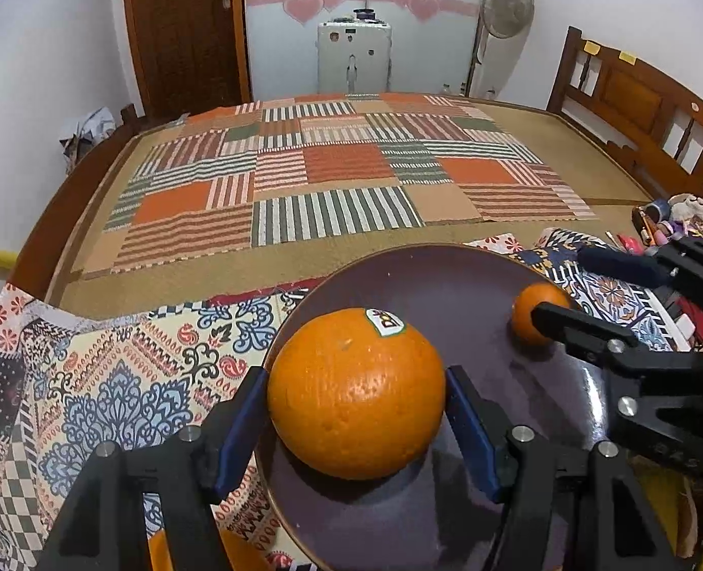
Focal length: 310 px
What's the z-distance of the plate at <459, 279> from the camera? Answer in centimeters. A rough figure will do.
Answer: ~18 centimeters
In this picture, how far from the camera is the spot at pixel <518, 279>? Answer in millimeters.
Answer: ~175 millimeters
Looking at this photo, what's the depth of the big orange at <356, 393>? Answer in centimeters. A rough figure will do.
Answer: ~9 centimeters
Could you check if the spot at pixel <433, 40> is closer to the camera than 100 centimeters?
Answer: no
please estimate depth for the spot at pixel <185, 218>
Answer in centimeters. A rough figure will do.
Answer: ~53 centimeters
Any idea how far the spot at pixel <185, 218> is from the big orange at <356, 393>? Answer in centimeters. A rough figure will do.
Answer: ~57 centimeters
